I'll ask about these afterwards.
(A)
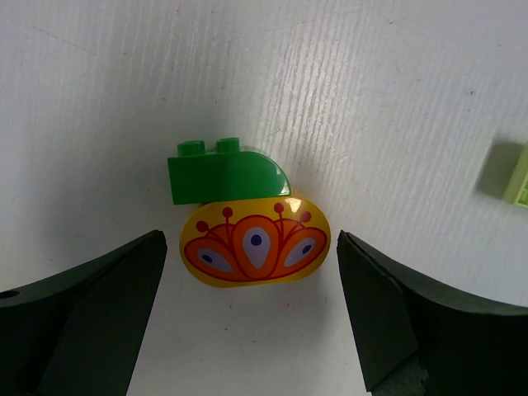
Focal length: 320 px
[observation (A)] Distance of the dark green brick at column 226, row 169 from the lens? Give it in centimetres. Approximately 12.8 cm.
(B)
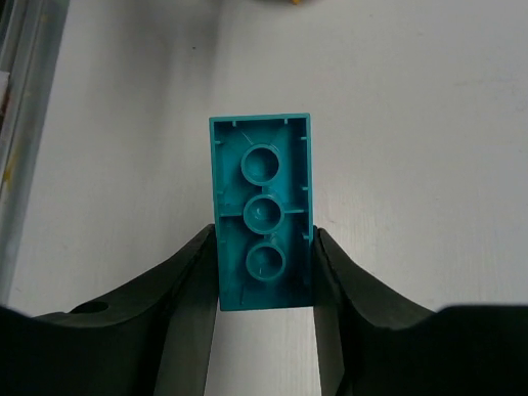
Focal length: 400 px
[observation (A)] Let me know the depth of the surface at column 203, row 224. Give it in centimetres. 13.2 cm.
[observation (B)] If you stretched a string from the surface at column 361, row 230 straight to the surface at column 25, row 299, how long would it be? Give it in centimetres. I get 27.8 cm.
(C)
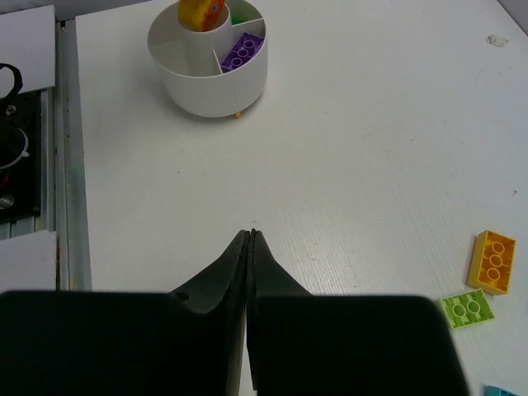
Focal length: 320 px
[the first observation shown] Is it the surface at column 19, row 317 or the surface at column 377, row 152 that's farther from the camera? That's the surface at column 377, row 152.
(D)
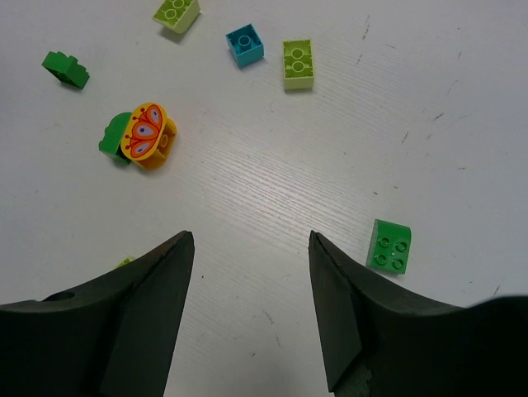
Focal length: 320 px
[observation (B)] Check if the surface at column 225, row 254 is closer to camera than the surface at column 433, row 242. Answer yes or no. yes
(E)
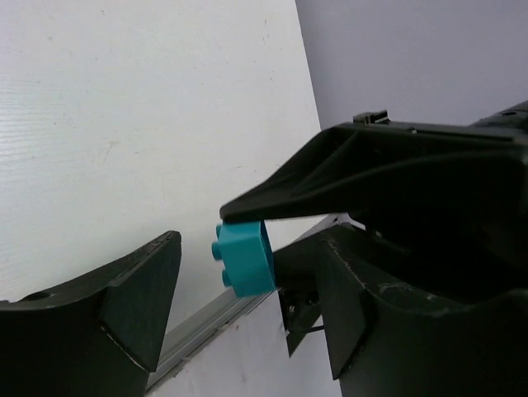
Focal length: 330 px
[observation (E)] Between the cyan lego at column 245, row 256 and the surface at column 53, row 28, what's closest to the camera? Going with the cyan lego at column 245, row 256.
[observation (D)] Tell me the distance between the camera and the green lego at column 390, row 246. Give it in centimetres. Estimated at 29.7 cm.
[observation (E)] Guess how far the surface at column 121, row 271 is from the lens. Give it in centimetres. Its depth is about 9.5 cm.
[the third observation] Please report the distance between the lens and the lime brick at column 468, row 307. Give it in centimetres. Its depth is about 33.2 cm.
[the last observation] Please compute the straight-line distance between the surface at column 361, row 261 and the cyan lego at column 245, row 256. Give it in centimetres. The distance is about 5.2 cm.
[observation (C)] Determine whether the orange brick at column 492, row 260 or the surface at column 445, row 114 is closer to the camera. The orange brick at column 492, row 260, I think.
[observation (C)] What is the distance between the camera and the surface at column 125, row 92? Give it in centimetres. Maybe 48.4 cm.
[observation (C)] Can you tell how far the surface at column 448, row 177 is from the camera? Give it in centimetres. 41.4 cm.
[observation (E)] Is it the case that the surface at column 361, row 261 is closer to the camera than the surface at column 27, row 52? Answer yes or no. yes
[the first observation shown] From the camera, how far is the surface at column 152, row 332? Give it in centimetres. 17.6 cm from the camera.
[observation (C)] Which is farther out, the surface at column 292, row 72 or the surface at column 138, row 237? The surface at column 292, row 72, by depth.
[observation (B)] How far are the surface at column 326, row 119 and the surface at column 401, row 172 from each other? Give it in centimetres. About 8.3 cm apart.
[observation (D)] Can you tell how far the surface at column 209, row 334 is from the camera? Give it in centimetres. Somewhere near 30.8 cm.
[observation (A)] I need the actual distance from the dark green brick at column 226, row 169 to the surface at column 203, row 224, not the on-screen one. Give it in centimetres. Straight line: 2.5 cm.
